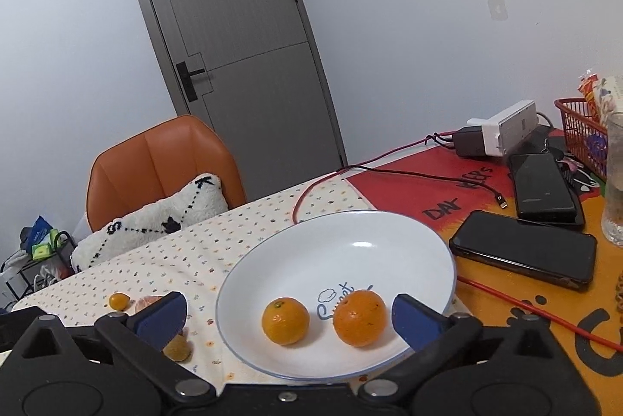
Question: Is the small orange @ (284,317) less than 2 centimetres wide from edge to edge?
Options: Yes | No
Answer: No

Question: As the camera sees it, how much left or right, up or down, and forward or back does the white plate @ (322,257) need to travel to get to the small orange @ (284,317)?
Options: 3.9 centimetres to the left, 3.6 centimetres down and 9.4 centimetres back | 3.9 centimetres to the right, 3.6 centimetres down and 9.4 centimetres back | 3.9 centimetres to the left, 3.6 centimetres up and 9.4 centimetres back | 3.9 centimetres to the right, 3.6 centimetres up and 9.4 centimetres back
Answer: 3.9 centimetres to the left, 3.6 centimetres down and 9.4 centimetres back

